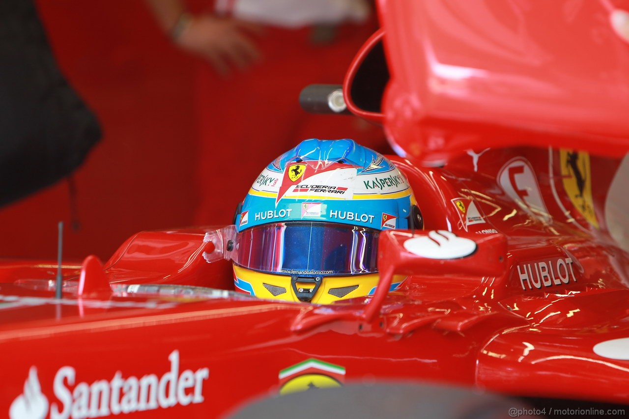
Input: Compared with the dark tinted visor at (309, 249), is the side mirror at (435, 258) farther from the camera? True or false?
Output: False
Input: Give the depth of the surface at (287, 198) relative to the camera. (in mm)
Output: It's 1774 mm away.
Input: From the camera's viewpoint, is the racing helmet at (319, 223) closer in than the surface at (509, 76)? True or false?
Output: False
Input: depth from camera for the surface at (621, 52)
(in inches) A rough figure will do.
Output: That's 51 in.
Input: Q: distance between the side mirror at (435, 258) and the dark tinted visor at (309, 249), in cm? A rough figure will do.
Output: My estimate is 32 cm.
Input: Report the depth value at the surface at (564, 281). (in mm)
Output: 1886 mm, roughly.
